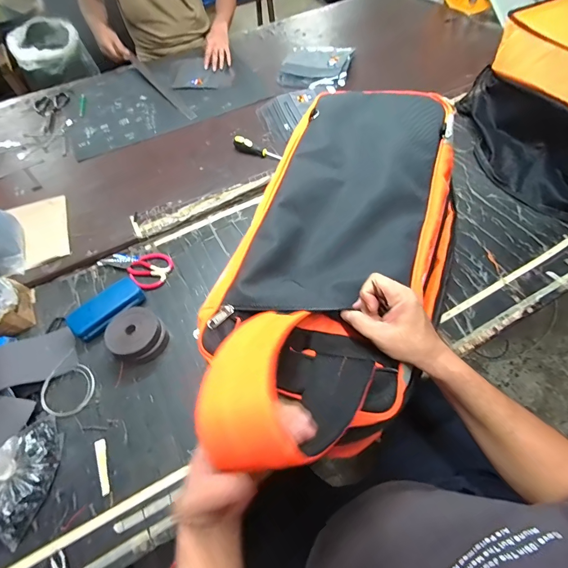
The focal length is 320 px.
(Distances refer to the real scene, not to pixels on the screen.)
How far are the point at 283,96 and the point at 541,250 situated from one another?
2.885ft

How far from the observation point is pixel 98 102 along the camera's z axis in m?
1.163

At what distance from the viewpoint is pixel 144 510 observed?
50.2 cm

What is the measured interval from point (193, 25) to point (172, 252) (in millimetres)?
1237

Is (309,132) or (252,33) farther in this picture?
(252,33)

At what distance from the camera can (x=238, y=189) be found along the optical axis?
88.2 centimetres

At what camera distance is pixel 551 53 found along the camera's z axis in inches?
31.38

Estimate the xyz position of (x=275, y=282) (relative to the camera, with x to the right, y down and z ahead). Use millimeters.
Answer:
(-12, -2, 464)

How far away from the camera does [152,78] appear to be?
124.8cm

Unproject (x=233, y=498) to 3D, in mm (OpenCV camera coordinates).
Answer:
(-39, 165, 249)

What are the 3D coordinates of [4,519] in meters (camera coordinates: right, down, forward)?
(-0.412, 0.347, 0.477)

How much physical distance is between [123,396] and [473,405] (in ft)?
1.864

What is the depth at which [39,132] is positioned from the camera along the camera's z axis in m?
1.096

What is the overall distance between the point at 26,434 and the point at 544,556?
0.682 meters

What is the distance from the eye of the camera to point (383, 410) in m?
0.402

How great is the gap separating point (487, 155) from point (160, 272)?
899 mm

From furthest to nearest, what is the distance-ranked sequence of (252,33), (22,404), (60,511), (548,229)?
1. (252,33)
2. (548,229)
3. (22,404)
4. (60,511)

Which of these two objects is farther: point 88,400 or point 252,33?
point 252,33

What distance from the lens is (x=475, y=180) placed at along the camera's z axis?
0.832 metres

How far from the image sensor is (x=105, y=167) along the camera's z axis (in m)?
0.972

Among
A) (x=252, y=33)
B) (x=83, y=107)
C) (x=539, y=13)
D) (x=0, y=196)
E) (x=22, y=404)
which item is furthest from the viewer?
(x=252, y=33)

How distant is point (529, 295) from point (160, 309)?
0.760 meters

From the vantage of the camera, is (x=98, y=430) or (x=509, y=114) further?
(x=509, y=114)
